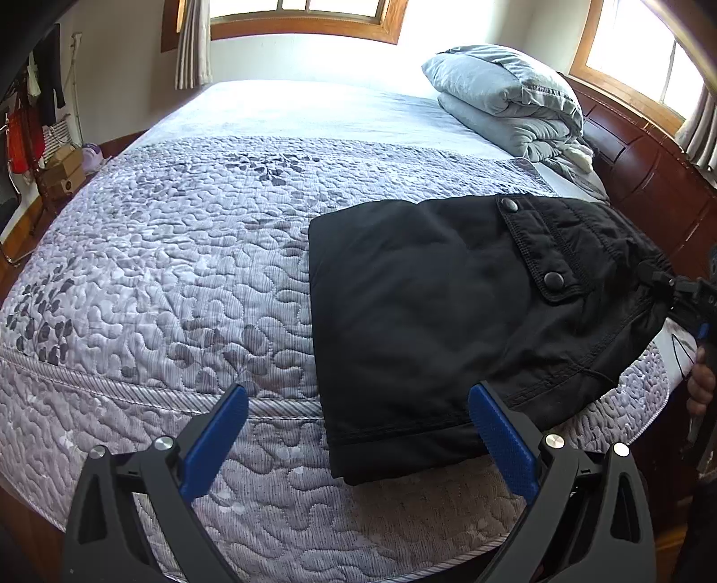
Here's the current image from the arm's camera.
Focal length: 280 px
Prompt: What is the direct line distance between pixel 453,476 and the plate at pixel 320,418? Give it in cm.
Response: not found

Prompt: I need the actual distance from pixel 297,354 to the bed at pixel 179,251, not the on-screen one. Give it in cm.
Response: 17.4

